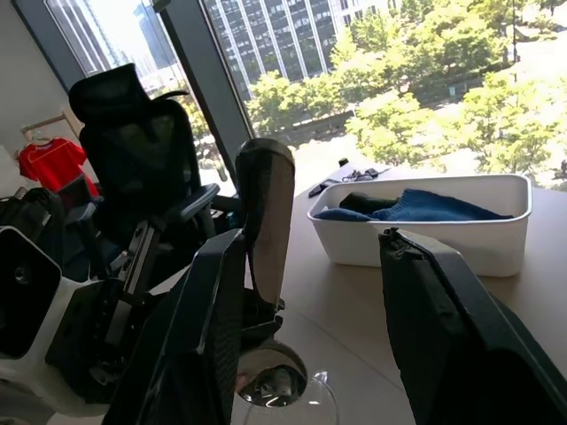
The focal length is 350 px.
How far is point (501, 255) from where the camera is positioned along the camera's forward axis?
38.8cm

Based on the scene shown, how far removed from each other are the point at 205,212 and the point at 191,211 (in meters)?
0.06

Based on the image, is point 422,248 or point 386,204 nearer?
point 422,248

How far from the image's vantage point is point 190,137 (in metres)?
1.07

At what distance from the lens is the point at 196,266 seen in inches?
2.98

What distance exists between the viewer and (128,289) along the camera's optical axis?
0.17 metres

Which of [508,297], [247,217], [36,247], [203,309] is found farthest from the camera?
[508,297]

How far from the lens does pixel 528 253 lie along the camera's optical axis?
0.43 meters

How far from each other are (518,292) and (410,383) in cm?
39.6

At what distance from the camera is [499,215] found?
1.401 feet

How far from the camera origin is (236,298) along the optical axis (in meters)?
0.09

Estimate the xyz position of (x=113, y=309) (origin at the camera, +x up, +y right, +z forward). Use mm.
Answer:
(-44, -79, 166)

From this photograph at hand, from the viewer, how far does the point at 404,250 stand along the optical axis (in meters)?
0.08

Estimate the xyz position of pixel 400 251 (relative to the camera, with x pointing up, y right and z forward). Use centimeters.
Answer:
(-0.8, 2.9, 8.4)

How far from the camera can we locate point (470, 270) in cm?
7.1

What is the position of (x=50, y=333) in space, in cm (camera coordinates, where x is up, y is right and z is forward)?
(-5.3, -10.4, 15.9)

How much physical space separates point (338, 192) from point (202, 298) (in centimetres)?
50.4

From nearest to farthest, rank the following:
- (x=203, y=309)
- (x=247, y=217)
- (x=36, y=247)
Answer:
1. (x=203, y=309)
2. (x=247, y=217)
3. (x=36, y=247)

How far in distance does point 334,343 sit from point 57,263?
12.74 inches

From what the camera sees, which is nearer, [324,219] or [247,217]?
[247,217]

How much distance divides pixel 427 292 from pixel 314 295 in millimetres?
438

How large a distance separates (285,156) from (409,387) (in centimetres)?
6.5
